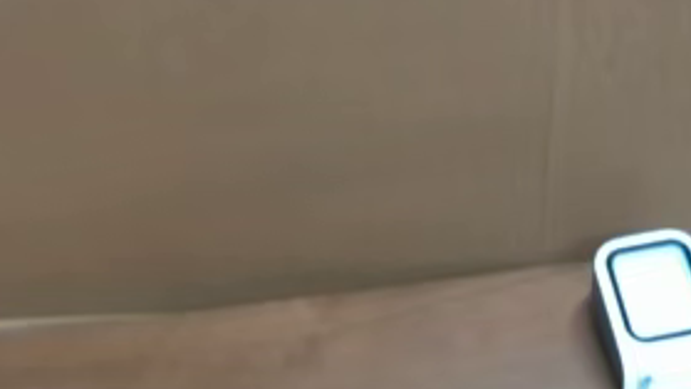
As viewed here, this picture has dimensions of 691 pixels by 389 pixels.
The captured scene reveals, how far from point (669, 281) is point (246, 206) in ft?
1.237

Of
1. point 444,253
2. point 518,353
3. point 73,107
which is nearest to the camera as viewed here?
point 73,107

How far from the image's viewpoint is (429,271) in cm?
81.4

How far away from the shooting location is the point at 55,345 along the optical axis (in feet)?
2.733

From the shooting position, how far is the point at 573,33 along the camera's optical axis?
1.994 ft

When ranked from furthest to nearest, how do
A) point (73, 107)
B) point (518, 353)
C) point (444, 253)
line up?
point (444, 253)
point (518, 353)
point (73, 107)

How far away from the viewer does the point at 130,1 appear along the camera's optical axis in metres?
0.596

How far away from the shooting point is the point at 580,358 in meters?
0.721

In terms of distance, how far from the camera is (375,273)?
2.683 feet

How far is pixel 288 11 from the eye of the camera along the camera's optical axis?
0.597 meters

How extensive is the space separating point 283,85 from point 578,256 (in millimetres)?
350

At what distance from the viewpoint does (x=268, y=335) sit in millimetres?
795

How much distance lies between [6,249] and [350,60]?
0.423m

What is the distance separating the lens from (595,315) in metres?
0.747

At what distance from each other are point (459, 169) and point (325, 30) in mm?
185

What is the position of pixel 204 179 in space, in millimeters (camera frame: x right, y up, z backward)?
(-127, 13, -727)

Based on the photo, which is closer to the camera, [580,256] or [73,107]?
[73,107]

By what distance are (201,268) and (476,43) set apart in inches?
14.61

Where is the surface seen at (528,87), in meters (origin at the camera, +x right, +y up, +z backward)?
(0.146, 0.085, -0.645)

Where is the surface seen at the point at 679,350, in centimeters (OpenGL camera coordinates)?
(26.9, -12.6, -64.0)

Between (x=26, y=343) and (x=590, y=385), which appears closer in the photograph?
(x=590, y=385)

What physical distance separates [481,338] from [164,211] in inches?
12.64

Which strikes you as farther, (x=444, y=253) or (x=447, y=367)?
(x=444, y=253)
